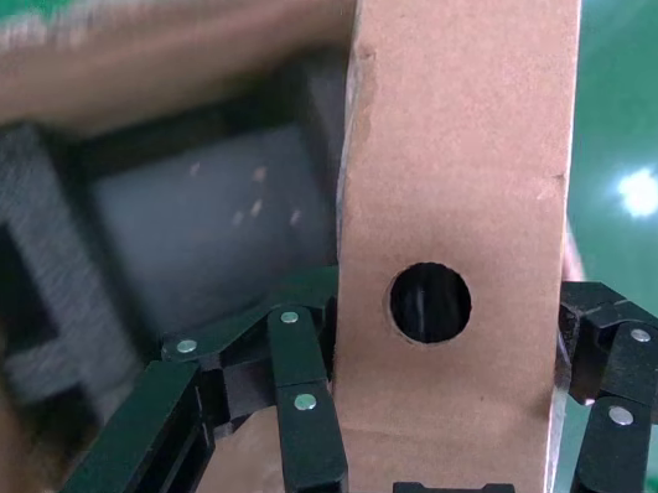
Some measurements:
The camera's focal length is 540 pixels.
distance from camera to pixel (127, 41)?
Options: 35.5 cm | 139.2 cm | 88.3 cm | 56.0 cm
35.5 cm
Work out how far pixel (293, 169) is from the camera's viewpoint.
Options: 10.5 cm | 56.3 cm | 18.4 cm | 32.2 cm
56.3 cm
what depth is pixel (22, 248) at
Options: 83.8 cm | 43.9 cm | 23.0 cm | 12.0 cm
43.9 cm
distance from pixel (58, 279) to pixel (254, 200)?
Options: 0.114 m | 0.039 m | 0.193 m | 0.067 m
0.193 m
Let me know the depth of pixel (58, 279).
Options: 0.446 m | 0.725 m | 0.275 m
0.446 m
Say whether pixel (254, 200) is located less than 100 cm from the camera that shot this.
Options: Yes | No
Yes
